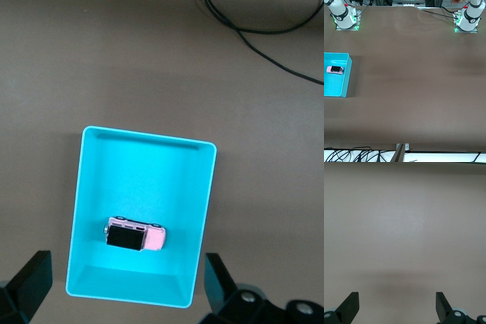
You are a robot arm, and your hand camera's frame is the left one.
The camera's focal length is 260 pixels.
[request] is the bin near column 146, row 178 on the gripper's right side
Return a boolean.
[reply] true
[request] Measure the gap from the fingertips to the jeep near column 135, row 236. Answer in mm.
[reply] Around 373 mm, I'd say.
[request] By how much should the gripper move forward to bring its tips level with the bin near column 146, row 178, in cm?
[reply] Roughly 40.1 cm.
